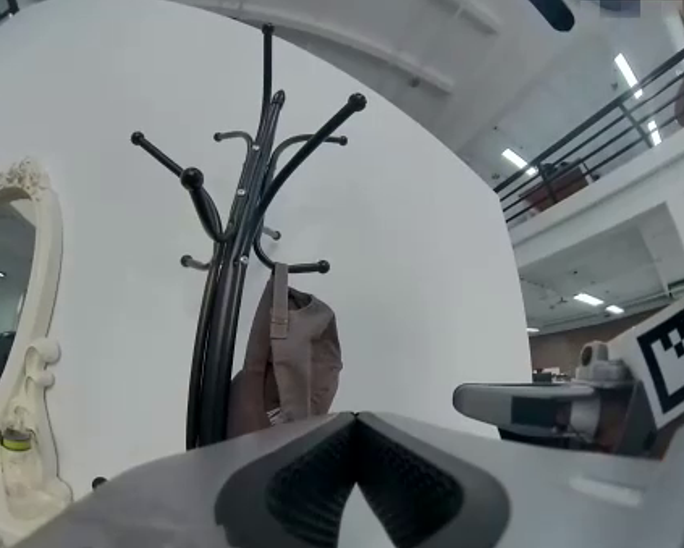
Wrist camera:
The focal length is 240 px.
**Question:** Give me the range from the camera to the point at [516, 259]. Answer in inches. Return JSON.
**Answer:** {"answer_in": 110.5}

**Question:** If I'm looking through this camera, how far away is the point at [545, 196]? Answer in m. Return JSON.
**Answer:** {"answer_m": 2.592}

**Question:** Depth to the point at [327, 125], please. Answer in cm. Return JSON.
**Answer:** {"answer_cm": 26.8}

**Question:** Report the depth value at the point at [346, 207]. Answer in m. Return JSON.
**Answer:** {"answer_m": 0.686}

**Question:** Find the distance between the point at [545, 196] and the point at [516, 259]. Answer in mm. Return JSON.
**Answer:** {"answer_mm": 933}

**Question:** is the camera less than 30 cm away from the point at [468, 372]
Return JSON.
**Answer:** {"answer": false}

